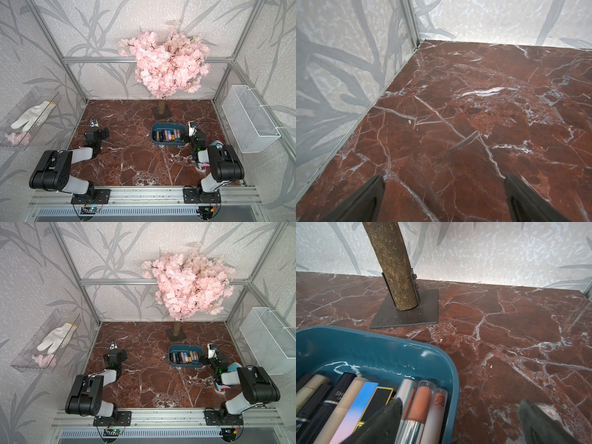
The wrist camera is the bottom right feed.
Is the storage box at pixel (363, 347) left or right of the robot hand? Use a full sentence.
Relative to the gripper, the storage box at pixel (363, 347) is on the left.
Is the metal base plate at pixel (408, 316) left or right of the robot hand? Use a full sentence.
Relative to the gripper, the metal base plate at pixel (408, 316) is on the left.
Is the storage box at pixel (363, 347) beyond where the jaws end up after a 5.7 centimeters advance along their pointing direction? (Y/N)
Y.
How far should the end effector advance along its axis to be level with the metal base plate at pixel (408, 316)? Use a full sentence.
Along where the gripper points, the separation between its tips and the metal base plate at pixel (408, 316) is 209 millimeters.
